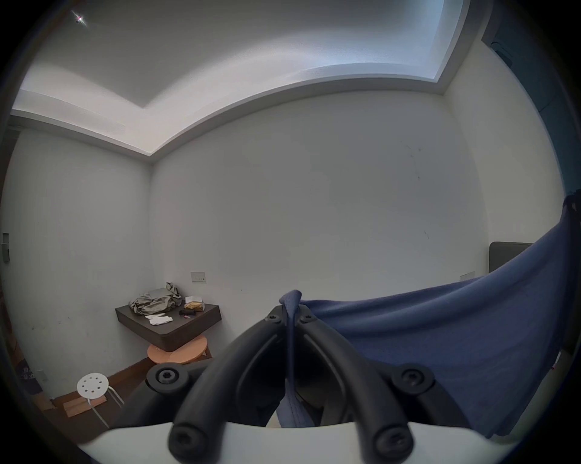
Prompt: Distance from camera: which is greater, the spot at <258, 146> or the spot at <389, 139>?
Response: The spot at <258, 146>.

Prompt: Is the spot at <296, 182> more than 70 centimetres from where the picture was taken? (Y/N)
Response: Y.

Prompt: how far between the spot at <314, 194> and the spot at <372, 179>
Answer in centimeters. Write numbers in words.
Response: Forty centimetres.

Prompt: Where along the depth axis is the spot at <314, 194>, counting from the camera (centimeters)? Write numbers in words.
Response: One hundred eleven centimetres.

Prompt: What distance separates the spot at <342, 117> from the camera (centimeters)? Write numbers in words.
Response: One hundred six centimetres.

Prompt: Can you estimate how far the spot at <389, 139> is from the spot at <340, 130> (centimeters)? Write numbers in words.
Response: Thirty-seven centimetres.

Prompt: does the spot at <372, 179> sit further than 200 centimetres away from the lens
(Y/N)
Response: N.

